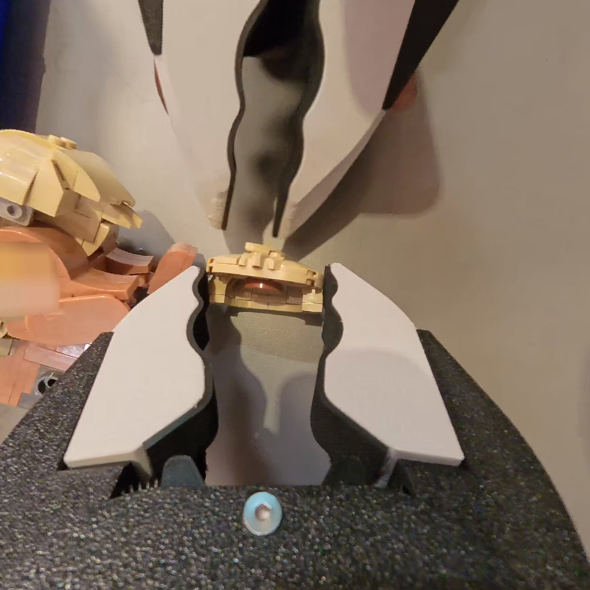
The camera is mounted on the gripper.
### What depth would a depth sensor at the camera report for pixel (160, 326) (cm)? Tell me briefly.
Roughly 9.0 centimeters from the viewpoint.

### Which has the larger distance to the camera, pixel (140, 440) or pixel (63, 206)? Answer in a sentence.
Pixel (63, 206) is further away.

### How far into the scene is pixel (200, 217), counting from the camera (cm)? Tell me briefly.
About 15.8 centimeters from the camera.

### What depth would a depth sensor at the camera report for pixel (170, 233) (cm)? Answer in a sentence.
It's about 15.6 centimeters away.

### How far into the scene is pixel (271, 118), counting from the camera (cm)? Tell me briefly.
Approximately 16.4 centimeters.

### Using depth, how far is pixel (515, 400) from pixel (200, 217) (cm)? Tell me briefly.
Best guess: 16.8 centimeters.

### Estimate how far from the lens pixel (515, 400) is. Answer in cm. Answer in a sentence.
It's about 15.3 centimeters away.

